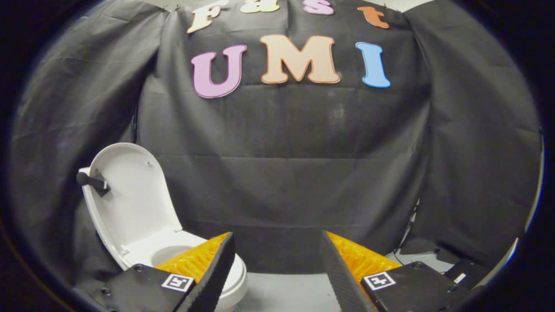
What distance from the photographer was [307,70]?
2.407ft

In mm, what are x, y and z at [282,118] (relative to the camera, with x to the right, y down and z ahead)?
(22, -185, 771)

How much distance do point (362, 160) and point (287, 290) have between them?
788 millimetres

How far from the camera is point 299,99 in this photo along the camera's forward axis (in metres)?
0.755

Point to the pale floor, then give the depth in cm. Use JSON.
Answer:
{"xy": [289, 296], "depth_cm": 56.1}

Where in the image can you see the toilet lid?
[130,202]

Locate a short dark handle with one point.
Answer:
(91,182)

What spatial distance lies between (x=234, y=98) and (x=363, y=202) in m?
0.822

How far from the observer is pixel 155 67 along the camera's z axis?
0.796 m

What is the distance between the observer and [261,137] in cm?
78.8

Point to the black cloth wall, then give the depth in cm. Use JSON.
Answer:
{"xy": [289, 180], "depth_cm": 79.8}

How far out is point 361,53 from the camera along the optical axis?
72.0cm

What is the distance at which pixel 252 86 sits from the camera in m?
0.764

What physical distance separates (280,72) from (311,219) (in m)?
0.784

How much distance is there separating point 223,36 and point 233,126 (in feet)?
1.972

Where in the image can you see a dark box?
(464, 272)

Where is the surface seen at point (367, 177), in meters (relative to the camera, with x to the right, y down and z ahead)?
(0.424, 0.113, 0.781)

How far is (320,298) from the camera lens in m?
0.521

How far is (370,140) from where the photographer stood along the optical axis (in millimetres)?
767
